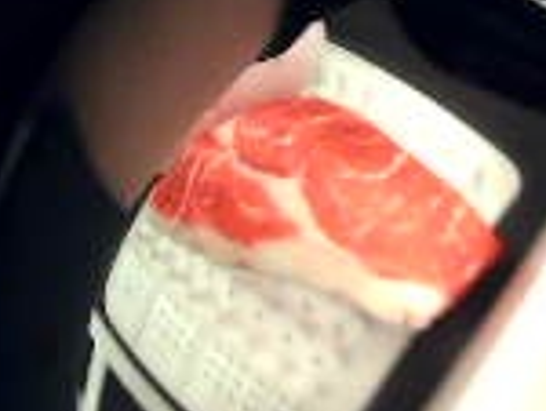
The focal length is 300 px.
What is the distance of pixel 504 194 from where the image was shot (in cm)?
20.2

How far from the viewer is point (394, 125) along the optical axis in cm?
26.1

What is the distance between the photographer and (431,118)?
0.25m

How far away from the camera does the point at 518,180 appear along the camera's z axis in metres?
0.20
